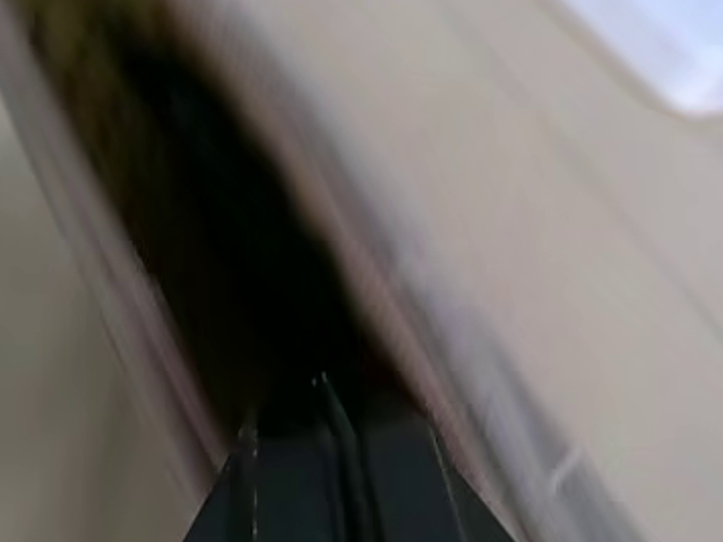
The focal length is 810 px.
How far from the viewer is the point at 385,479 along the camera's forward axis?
0.069m

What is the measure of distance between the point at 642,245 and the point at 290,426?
23.6 cm

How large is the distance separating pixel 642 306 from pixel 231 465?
21.7 cm

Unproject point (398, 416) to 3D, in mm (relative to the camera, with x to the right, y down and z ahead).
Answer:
(3, 14, 78)

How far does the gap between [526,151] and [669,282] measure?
6.7cm

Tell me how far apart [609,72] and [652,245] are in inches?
3.98

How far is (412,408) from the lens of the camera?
0.264 feet

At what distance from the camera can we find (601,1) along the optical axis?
14.64 inches

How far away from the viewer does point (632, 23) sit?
1.202 feet

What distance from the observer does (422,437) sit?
0.076 m

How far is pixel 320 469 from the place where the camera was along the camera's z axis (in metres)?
0.069

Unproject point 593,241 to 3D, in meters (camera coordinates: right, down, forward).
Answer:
(0.076, -0.009, 0.277)

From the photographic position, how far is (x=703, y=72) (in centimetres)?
36.2

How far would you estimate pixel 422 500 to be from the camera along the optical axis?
67 mm

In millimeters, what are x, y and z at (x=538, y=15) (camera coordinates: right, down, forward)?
(75, -110, 365)

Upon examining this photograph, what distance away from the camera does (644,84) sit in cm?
36.0
